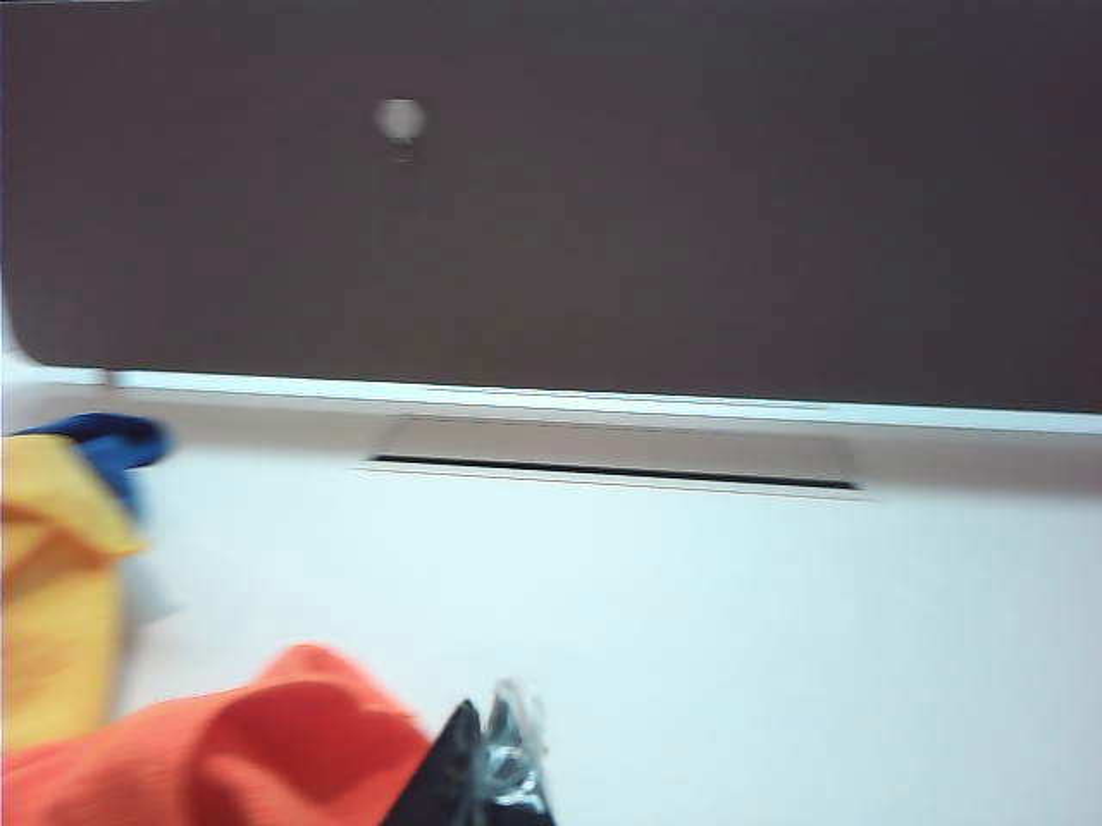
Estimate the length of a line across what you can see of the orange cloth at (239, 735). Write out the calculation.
Physical span: about 13.7 cm
Edge pixels: (85, 735), (424, 735)
Span in the image = 424 - 85 = 339 px
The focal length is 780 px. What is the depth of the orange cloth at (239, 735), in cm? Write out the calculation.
Depth = focal length * physical span / span in the image = 780 * 13.7 / 339 = 31.5 cm
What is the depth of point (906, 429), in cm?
67.8
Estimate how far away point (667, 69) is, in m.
0.597
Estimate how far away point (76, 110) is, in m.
0.673
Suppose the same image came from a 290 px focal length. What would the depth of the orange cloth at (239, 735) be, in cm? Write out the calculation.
Depth = focal length * physical span / span in the image = 290 * 13.7 / 339 = 11.7 cm
